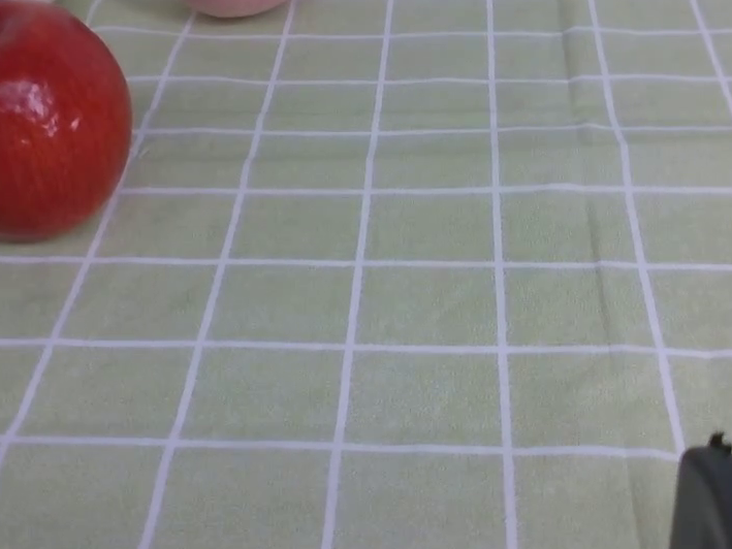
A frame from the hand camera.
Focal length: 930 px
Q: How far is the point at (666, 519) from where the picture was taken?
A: About 24.2 cm.
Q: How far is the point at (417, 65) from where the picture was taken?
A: About 41.2 cm.
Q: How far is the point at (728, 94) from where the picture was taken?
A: About 37.9 cm.
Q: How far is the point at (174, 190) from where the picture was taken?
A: About 35.7 cm.
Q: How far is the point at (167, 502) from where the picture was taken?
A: About 25.5 cm.
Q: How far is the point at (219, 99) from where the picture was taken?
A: About 40.1 cm.
